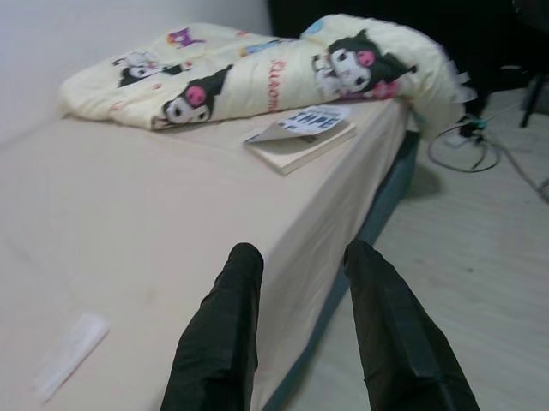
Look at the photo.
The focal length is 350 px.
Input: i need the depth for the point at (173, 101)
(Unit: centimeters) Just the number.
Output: 80.6
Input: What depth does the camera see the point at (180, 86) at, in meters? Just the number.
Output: 0.891
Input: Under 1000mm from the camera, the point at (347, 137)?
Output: yes
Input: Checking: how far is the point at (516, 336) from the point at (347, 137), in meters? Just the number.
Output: 0.606
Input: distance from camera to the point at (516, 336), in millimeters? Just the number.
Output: 802
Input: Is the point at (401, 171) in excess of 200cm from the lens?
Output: no
